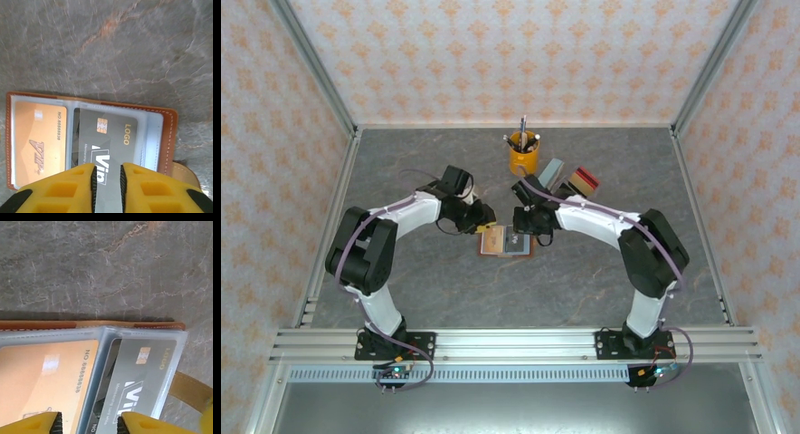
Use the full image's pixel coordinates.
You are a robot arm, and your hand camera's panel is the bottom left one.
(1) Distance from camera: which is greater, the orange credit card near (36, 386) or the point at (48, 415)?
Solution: The orange credit card near (36, 386) sits farther back.
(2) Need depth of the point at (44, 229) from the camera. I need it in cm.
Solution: 10.4 centimetres, roughly.
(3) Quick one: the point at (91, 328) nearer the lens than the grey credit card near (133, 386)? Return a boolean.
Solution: True
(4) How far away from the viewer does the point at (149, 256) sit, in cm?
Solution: Roughly 15.2 centimetres.
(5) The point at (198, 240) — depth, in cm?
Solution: The point at (198, 240) sits about 17.8 centimetres away.
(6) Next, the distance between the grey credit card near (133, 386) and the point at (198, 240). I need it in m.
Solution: approx 0.104 metres
